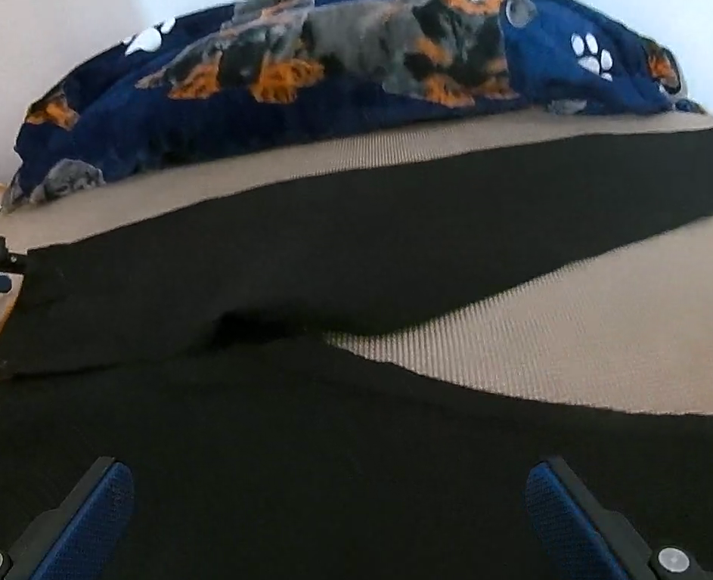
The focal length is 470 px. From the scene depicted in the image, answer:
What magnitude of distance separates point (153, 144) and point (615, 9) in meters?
0.63

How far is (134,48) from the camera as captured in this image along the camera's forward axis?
0.54 m

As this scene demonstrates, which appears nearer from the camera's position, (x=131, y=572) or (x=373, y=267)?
(x=131, y=572)

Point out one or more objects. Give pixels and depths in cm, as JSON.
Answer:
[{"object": "navy dog-print blanket", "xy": [371, 55], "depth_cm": 43.1}, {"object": "black pants", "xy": [333, 494], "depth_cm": 18.4}]

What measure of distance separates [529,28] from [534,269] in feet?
1.00

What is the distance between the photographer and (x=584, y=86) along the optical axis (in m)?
0.44

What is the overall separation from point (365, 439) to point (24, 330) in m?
0.29

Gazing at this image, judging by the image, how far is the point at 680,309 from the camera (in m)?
0.25

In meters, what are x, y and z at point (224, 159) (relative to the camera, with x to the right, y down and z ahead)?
(-0.147, -0.149, 0.502)

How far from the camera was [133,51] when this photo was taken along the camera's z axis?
1.763 ft

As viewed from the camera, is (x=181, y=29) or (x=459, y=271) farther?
(x=181, y=29)

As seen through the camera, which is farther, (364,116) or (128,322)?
(364,116)

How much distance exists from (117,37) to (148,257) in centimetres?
45.6

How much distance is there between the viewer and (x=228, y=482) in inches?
7.64

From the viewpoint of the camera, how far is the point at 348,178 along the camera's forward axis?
0.41 meters

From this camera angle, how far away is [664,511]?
0.493 feet

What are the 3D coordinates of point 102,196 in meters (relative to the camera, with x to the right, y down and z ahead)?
(-0.306, -0.119, 0.501)

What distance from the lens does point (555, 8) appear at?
0.44m
